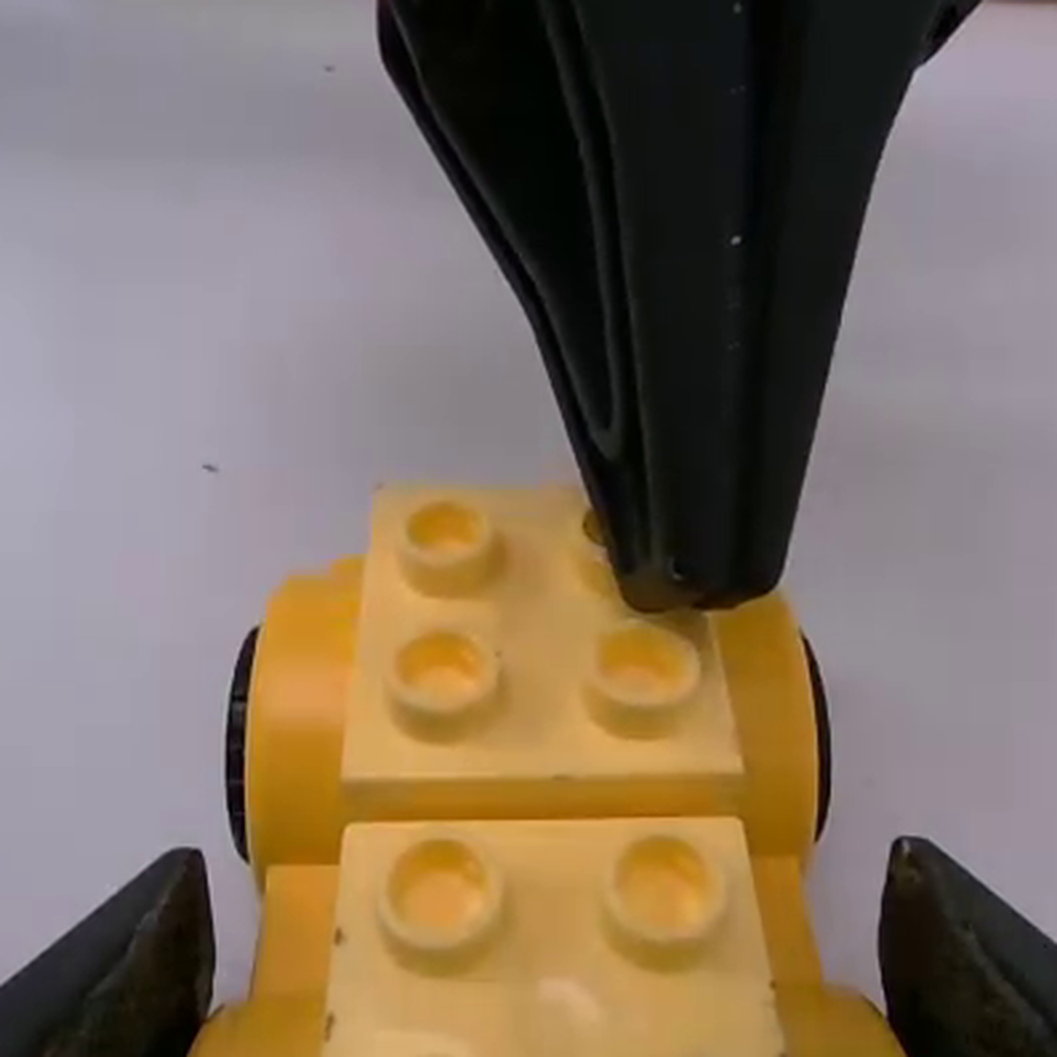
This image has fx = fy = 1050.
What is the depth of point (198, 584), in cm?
15.0
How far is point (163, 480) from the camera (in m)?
0.165
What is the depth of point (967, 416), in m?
0.183
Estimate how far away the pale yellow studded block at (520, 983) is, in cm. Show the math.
Physical size ≈ 3.0 cm
Edge pixels: (328, 983), (770, 983)
Size in the image = 770 − 328 = 442 px
Depth = focal length × physical size / size in the image = 1050 × 3.0 / 442 = 7.1 cm
